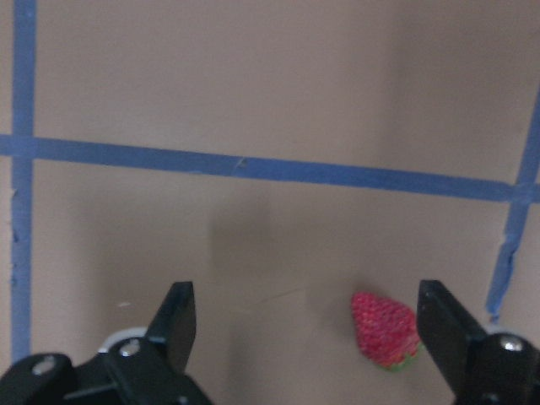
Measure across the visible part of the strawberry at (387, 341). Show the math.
True size ≈ 3.2 cm
Opposite edges: (381, 296), (392, 369)
Size in pixels = √((392 - 381)² + (369 - 296)²) = 74 px
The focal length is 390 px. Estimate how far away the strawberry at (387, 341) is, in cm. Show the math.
Distance from the camera = focal length · true size / size in pixels = 390 · 3.2 / 74 = 16.9 cm
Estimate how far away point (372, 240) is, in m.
0.19
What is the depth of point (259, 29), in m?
0.17
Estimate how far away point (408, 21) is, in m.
0.17
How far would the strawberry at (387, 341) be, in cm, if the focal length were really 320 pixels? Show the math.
Distance from the camera = focal length · true size / size in pixels = 320 · 3.2 / 74 = 13.8 cm
